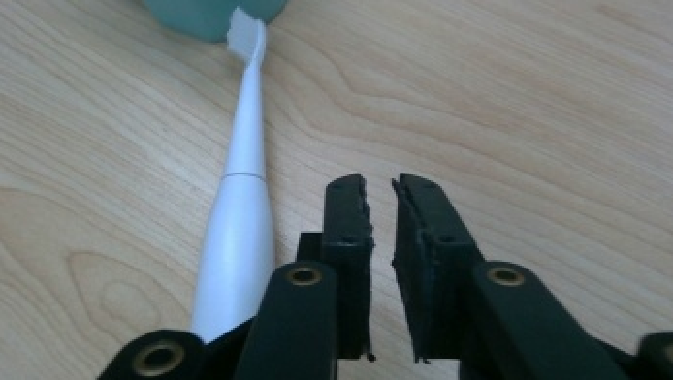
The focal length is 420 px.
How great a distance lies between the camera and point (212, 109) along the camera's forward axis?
181mm

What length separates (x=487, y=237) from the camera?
15.0 cm

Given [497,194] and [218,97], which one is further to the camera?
[218,97]

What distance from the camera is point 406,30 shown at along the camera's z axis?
0.197 m

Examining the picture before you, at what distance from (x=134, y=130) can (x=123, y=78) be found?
3.2cm

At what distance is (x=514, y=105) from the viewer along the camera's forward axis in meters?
0.175

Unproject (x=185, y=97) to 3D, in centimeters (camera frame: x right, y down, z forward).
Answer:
(-6.6, -4.0, 18.5)

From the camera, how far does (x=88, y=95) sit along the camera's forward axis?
188mm

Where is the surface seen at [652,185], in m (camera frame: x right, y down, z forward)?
(0.119, -0.002, 0.155)

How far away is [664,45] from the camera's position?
0.186 meters

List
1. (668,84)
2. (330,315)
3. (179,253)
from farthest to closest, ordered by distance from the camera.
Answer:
(668,84) > (179,253) > (330,315)

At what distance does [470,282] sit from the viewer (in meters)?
0.070

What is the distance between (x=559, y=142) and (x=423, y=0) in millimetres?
96

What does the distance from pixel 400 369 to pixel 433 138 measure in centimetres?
8.8

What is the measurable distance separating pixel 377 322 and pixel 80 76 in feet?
0.560

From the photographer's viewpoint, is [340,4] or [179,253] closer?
[179,253]

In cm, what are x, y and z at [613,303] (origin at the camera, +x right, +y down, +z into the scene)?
(9.2, 3.8, 13.7)

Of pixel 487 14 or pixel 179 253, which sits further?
pixel 487 14

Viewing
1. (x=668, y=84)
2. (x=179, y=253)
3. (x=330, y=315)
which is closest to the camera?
(x=330, y=315)

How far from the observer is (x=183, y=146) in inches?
6.83

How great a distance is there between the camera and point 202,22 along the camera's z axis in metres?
0.188

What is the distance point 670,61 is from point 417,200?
6.71 inches

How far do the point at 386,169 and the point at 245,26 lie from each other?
0.303 feet
